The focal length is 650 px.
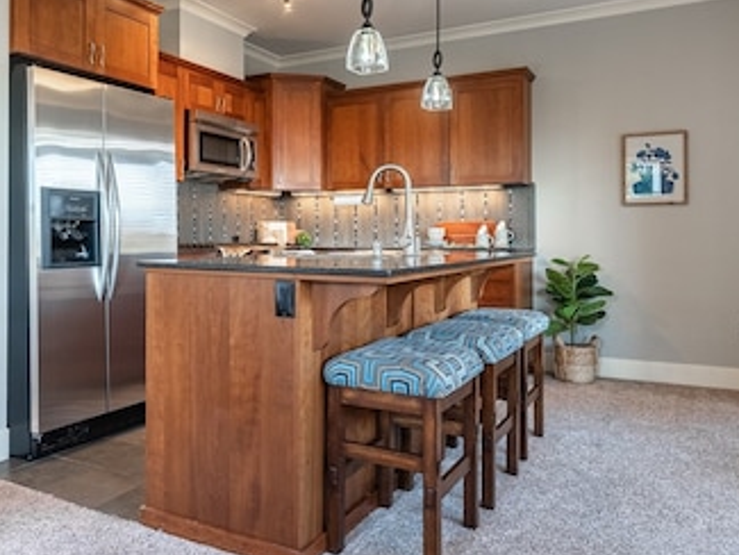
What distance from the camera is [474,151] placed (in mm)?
4957

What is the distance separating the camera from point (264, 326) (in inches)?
80.1

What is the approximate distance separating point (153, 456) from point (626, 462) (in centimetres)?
205

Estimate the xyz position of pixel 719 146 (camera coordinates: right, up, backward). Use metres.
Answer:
(2.31, 0.89, -4.54)

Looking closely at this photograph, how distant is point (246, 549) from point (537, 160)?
377 cm

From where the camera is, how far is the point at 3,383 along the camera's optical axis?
2.88m

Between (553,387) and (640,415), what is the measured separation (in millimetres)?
733

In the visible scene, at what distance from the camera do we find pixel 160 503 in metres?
2.25

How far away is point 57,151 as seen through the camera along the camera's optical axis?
292 centimetres

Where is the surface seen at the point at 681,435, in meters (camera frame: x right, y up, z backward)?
(1.53, -0.77, -3.50)

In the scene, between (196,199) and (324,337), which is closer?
(324,337)

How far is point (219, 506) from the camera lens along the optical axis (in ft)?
7.04

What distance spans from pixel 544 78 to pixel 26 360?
4003 millimetres

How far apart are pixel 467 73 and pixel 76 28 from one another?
302cm

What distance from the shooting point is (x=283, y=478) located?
2035 mm

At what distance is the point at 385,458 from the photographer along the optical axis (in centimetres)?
204

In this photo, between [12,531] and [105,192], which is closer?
[12,531]

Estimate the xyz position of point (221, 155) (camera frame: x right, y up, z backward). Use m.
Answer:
(-1.07, 0.88, -4.56)

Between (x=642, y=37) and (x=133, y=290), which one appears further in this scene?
(x=642, y=37)

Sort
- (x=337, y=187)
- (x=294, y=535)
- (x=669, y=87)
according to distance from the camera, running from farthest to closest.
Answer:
(x=337, y=187) → (x=669, y=87) → (x=294, y=535)

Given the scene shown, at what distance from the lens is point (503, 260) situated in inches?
113

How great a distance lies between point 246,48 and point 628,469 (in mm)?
4329

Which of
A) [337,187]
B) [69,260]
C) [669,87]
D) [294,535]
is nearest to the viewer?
[294,535]
